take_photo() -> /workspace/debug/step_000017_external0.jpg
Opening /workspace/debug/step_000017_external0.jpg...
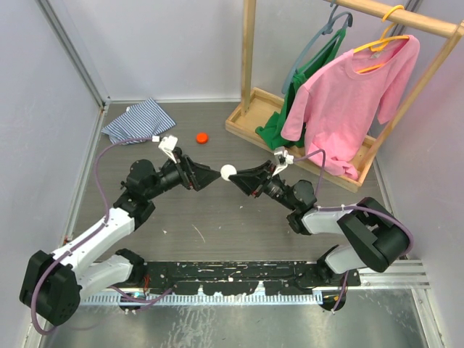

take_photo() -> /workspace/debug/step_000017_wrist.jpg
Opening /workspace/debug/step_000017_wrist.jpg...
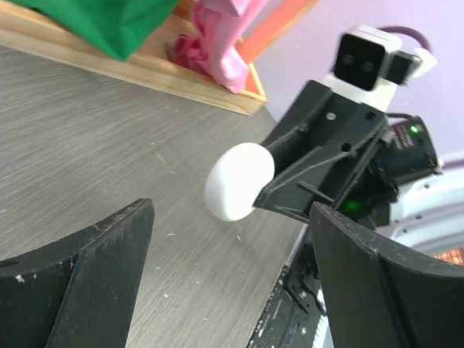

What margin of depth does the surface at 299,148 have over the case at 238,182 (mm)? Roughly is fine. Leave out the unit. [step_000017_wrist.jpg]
86
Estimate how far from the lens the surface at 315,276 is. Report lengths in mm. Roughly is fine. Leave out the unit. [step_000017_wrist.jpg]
557
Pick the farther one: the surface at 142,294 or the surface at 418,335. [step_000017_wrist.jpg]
surface at 142,294
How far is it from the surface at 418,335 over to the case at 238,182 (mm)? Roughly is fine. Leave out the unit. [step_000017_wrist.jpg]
115
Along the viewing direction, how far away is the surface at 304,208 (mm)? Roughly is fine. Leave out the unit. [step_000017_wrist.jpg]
234
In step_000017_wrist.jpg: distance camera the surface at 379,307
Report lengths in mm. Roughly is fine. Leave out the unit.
78
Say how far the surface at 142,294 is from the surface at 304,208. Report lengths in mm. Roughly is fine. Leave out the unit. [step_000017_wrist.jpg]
218
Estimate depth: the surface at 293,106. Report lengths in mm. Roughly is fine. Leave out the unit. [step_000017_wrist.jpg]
248
